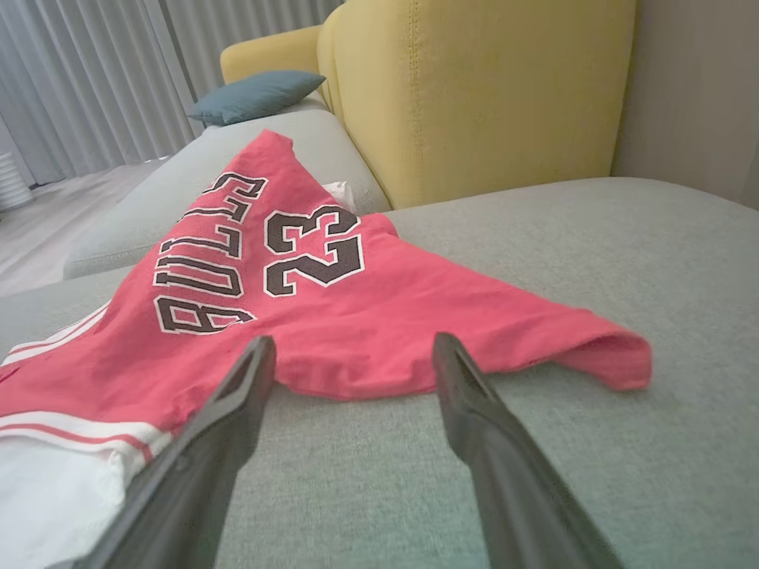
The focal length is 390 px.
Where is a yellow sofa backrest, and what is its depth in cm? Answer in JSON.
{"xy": [472, 88], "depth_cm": 47.6}
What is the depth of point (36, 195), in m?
3.121
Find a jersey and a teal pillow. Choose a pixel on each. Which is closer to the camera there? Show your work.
Jersey: pixel (272, 265), depth ≈ 30.3 cm
Teal pillow: pixel (269, 92), depth ≈ 154.4 cm
Comparison: 30.3 < 154.4
Answer: jersey
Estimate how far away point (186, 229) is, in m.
0.286
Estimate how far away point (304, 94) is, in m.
1.613
